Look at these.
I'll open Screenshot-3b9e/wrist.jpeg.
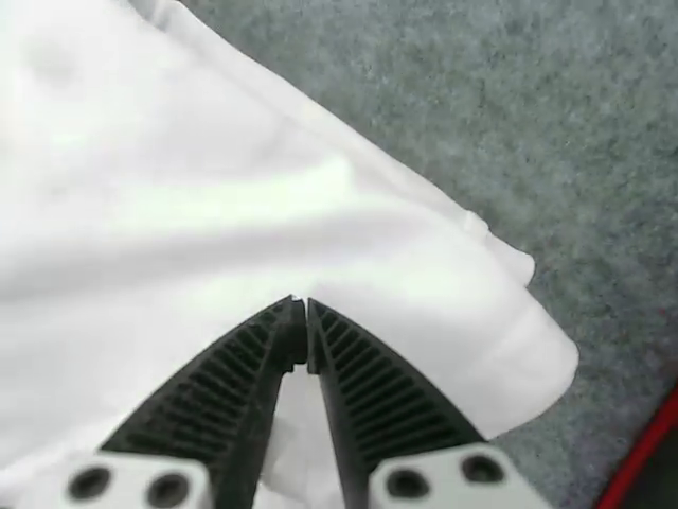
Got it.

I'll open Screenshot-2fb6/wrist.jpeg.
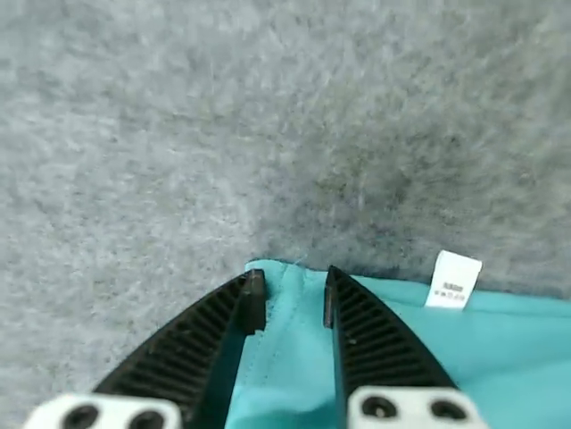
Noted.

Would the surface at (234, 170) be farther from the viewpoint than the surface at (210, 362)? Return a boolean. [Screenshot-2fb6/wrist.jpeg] true
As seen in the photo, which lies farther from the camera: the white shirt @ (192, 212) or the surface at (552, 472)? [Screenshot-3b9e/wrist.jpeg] Between the white shirt @ (192, 212) and the surface at (552, 472), the more distant from the lens is the surface at (552, 472).
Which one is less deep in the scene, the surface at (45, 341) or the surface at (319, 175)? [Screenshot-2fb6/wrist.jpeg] From the camera's viewpoint, the closer of the surface at (45, 341) and the surface at (319, 175) is the surface at (319, 175).
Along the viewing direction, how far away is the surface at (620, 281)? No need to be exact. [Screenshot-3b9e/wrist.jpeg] The surface at (620, 281) has a depth from the camera of 16 cm.
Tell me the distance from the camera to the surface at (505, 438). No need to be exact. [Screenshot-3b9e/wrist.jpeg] The surface at (505, 438) lies at roughly 17 cm from the camera.
